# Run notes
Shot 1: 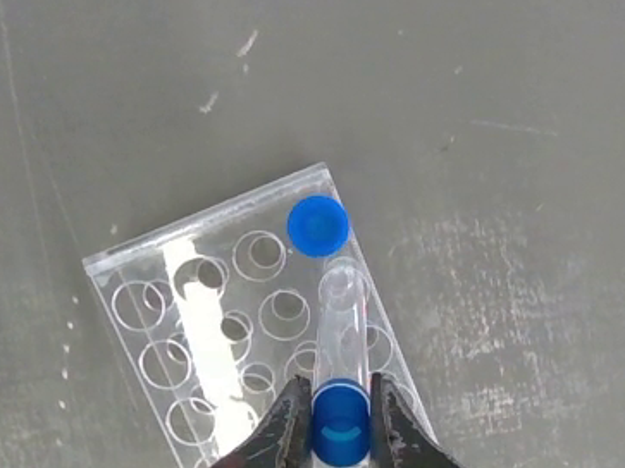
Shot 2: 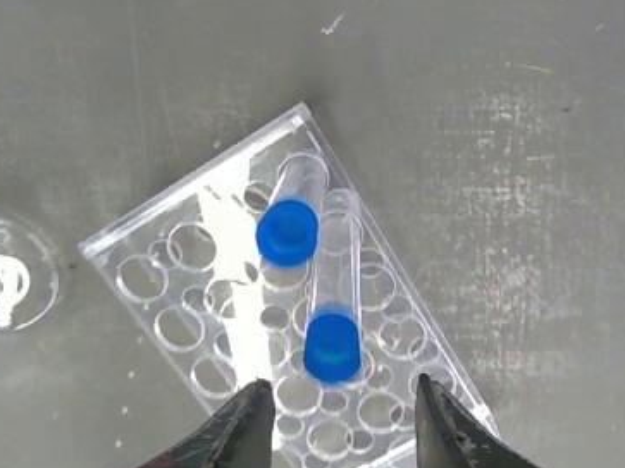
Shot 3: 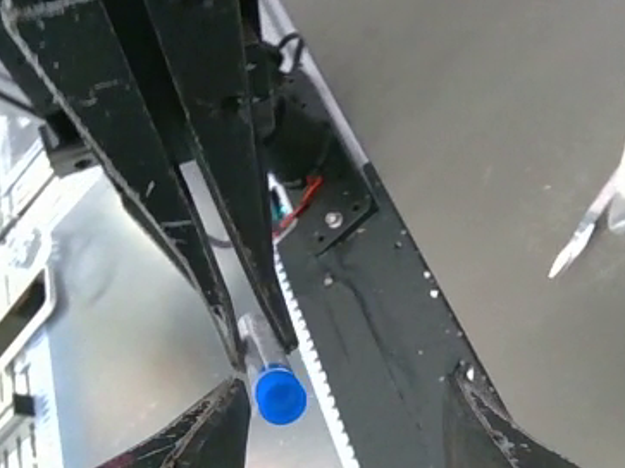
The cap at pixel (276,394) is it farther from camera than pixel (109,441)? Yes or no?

No

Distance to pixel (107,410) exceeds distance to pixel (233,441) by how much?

578 mm

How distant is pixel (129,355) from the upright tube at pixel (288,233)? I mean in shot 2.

129 mm

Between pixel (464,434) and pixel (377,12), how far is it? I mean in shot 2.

148 mm

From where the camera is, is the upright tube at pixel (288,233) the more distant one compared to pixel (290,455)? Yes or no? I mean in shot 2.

No

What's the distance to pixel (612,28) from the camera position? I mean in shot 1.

228 mm

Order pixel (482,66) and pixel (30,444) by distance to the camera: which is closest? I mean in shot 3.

Pixel (482,66)

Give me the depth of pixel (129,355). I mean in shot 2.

248 mm

